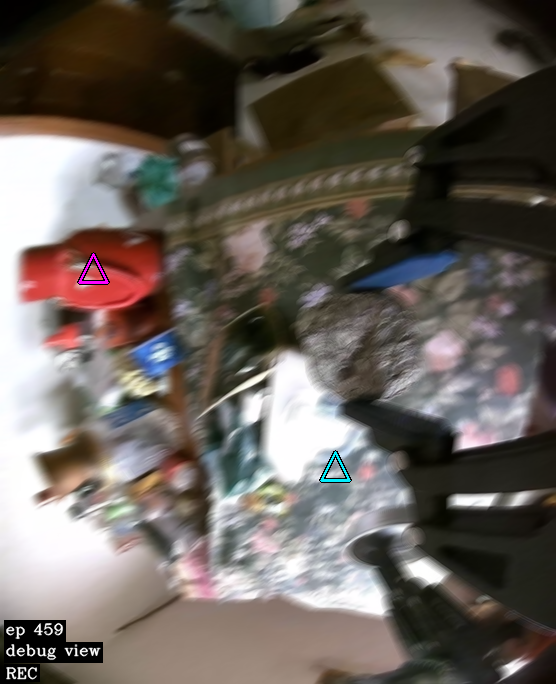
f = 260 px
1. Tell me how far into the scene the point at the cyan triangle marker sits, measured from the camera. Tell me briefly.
26.7cm.
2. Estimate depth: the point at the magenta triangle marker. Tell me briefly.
Estimated at 21.7cm.
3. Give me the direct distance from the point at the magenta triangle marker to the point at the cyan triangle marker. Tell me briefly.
roughly 34.0cm
